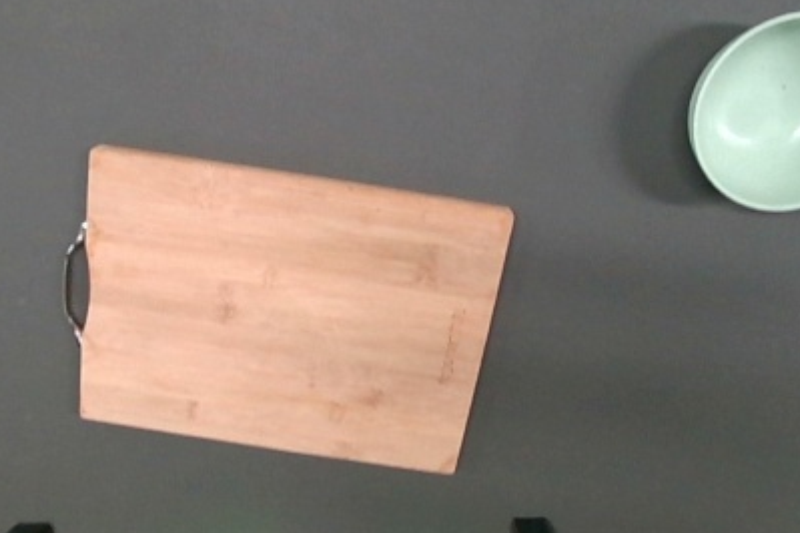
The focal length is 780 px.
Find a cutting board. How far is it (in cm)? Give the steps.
Pixel: (277, 309)
Edges: (89, 280), (483, 342)
Apparent span = √((483 - 89)² + (342 - 280)²) = 399 px
Physical span ≈ 32.5 cm
Depth = focal length · physical span / apparent span = 780 · 32.5 / 399 = 63.5 cm
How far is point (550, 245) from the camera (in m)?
0.617
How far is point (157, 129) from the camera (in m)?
0.600
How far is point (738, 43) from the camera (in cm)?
51.7
